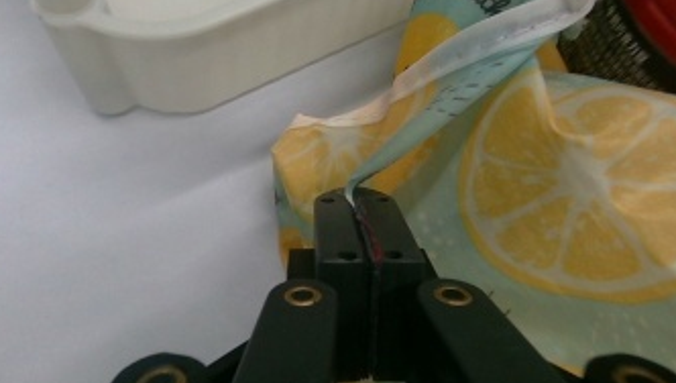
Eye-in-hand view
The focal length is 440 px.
Say the depth of the spot at pixel column 143, row 271.
0.112 metres.

I'd like the distance from the camera to the spot at pixel column 151, row 278.
0.112 metres.

In this picture, how far from the camera is the spot at pixel column 180, row 198?
0.123 metres.

Between the spot at pixel column 170, row 341 and the spot at pixel column 302, row 31, how much farther out is the latter?
0.023 metres.

Can you tell how far the spot at pixel column 98, row 300 is from the camera?
0.107 metres.

Can you tell how far the spot at pixel column 9, row 192 is from the camera?
0.115 metres.

Estimate the true distance between the spot at pixel column 180, row 198 and the spot at pixel column 143, row 271.
0.023 metres.

